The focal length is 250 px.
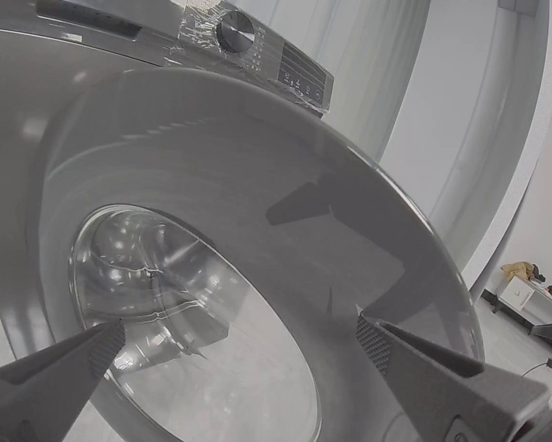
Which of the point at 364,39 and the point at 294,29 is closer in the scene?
the point at 294,29

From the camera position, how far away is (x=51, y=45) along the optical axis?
0.15m

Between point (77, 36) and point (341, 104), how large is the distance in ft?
5.27

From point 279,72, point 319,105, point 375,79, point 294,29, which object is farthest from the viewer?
point 375,79

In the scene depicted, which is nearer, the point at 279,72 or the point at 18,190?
the point at 18,190

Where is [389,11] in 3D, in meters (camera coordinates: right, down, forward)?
(0.908, -1.500, 1.413)

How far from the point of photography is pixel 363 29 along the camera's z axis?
1.30 m

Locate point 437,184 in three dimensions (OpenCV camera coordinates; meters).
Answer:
(1.622, -0.327, 2.290)

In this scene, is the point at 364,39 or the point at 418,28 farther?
the point at 418,28

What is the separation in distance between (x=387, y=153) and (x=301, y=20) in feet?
6.03

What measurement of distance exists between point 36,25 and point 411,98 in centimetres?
284.0

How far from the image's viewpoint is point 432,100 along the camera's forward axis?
7.000 feet

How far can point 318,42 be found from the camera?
3.605 ft

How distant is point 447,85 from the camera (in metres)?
2.03

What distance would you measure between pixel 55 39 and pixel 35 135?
0.11 meters

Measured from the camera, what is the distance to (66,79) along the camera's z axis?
183mm

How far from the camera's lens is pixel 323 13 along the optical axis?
101.6cm

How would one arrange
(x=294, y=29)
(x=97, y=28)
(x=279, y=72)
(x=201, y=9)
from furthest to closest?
(x=294, y=29) > (x=279, y=72) > (x=201, y=9) > (x=97, y=28)

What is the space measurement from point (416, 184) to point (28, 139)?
2796 mm

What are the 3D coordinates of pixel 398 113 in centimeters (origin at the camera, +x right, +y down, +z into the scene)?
(128.2, -106.7, 232.4)

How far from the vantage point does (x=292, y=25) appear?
933mm

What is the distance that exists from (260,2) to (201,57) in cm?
81.0

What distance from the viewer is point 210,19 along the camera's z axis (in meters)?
0.26
